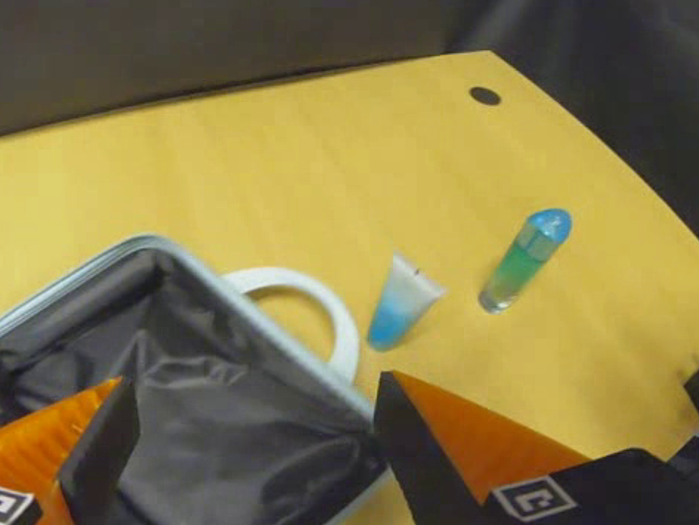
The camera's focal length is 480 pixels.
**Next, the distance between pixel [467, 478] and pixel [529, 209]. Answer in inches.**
21.1

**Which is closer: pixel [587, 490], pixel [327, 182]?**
pixel [587, 490]

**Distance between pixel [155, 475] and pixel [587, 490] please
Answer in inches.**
13.4

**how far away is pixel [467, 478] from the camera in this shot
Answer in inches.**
3.6

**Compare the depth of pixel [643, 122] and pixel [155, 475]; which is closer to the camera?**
pixel [155, 475]

